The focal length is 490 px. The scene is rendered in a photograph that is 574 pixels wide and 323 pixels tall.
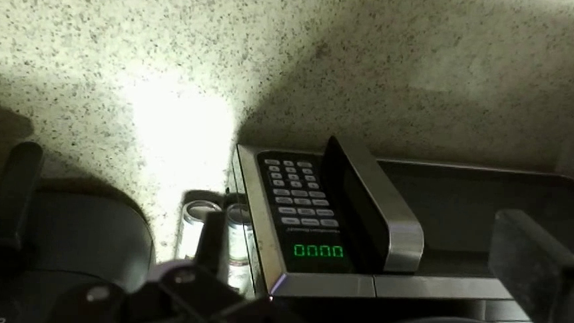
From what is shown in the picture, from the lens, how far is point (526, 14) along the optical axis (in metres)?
0.606

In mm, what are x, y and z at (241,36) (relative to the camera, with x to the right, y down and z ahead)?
(-52, -140, 554)

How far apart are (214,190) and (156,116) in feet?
0.421

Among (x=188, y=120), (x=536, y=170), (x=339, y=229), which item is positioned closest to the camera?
(x=339, y=229)

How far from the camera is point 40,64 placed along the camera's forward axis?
0.527 metres

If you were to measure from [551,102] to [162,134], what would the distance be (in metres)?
0.517

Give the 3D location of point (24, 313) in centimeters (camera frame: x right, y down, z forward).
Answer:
(-23.4, 13.5, 42.3)

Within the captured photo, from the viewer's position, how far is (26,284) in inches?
17.69

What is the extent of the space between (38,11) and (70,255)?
0.253 m

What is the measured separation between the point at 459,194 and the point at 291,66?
0.248 m

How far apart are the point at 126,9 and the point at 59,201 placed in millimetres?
233

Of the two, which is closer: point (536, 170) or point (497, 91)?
point (497, 91)

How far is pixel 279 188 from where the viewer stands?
501 mm

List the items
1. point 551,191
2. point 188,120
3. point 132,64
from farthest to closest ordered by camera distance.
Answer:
point 551,191
point 188,120
point 132,64

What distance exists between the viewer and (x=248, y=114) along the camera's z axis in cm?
60.1

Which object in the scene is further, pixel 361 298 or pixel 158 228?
pixel 158 228

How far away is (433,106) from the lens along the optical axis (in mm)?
643

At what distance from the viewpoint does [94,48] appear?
20.88 inches

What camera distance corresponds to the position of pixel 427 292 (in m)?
0.407

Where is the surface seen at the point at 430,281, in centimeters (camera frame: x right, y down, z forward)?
(12.2, 10.3, 41.7)

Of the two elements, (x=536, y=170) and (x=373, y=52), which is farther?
(x=536, y=170)

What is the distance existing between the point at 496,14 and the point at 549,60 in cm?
10.6

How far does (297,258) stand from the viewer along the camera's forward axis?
1.334 ft
